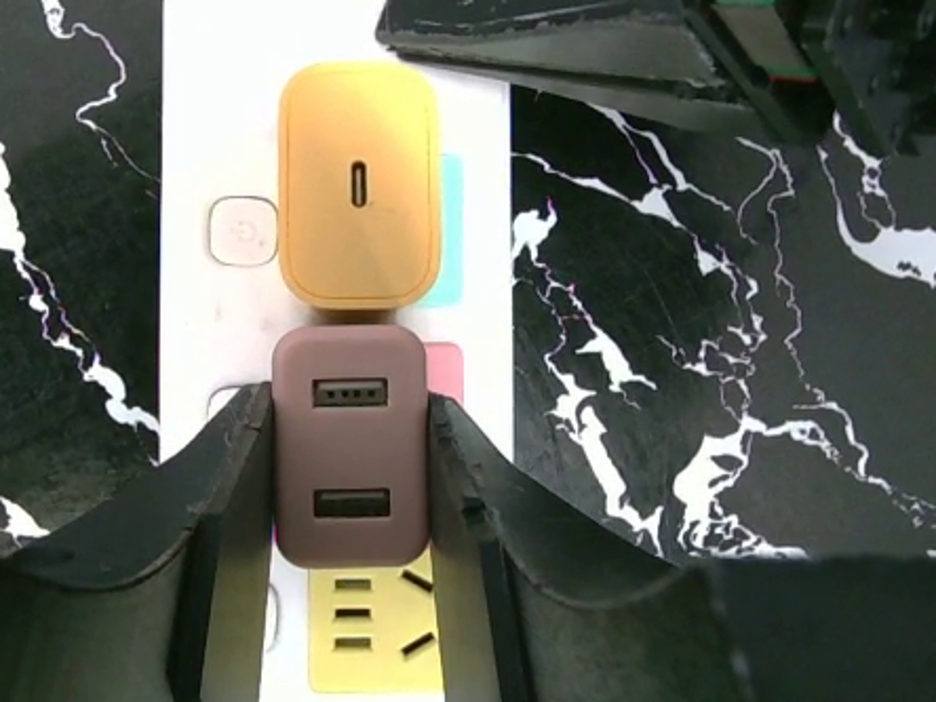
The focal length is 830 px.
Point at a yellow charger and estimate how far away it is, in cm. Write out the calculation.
Pixel: (359, 167)
Edge pixels: (359, 62), (359, 308)
Apparent size = 308 - 62 = 246 px
Real size ≈ 4.2 cm
Distance = focal length · real size / apparent size = 830 · 4.2 / 246 = 14.2 cm
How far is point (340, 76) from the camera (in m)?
0.141
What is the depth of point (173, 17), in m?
0.181
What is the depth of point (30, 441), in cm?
20.6
